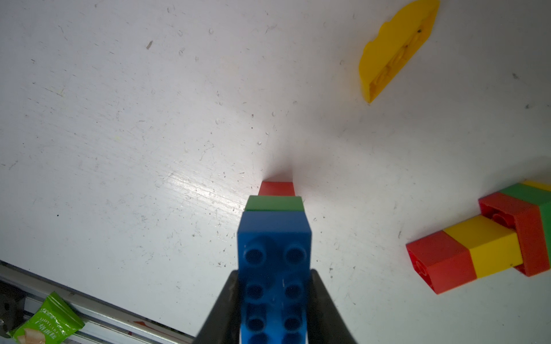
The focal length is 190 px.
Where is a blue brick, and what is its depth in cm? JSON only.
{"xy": [274, 238], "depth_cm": 7.9}
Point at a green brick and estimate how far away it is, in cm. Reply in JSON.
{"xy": [274, 203], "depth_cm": 10.5}
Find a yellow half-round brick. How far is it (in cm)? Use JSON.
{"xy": [396, 54], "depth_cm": 13.7}
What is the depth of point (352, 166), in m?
0.189
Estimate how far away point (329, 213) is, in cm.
20.2
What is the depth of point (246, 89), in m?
0.177
